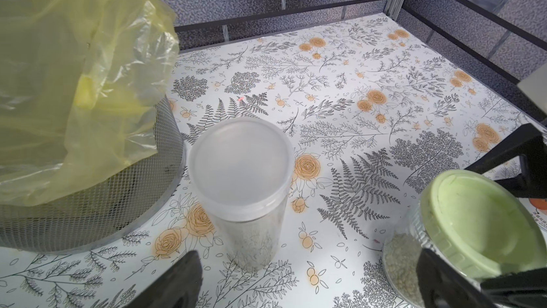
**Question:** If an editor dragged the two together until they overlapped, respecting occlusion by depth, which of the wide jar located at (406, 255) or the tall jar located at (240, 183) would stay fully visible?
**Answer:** the tall jar

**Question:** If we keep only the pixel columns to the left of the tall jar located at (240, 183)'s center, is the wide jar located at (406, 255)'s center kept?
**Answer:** no

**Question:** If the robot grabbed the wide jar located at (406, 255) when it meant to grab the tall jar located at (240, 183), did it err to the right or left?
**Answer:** right

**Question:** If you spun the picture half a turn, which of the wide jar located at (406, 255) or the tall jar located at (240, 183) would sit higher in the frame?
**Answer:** the wide jar

